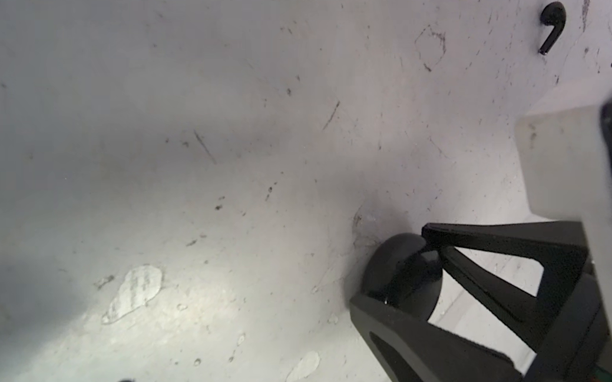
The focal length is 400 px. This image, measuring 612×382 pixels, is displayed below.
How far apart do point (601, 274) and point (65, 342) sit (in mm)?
145

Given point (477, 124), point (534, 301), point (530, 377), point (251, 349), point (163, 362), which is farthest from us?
point (477, 124)

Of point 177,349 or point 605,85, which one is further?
point 177,349

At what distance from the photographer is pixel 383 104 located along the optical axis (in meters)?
0.18

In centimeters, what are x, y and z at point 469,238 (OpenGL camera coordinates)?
(7.8, -2.1, -18.3)

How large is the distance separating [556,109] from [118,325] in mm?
136

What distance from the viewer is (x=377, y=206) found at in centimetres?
19.1

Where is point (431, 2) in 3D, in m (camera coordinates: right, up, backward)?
(0.063, 0.088, -0.189)

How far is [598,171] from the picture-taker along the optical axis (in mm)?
83

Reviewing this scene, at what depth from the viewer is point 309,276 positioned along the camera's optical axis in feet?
0.57

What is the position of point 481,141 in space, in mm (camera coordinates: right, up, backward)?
(112, 29, -240)

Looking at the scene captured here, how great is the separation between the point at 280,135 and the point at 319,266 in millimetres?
58

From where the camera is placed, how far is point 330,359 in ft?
0.62

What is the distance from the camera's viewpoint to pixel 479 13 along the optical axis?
0.706 feet

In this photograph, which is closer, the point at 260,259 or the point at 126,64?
the point at 126,64

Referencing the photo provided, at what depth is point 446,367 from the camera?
0.13 meters

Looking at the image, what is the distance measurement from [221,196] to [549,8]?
0.840 feet

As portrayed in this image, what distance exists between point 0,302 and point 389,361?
5.26 inches

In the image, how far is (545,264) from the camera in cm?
16.0

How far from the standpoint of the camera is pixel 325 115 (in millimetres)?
162

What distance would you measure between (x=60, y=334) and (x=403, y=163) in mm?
150

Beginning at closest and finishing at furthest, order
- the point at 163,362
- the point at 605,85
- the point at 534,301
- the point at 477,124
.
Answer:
the point at 605,85
the point at 163,362
the point at 534,301
the point at 477,124

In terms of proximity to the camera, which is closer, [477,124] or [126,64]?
[126,64]
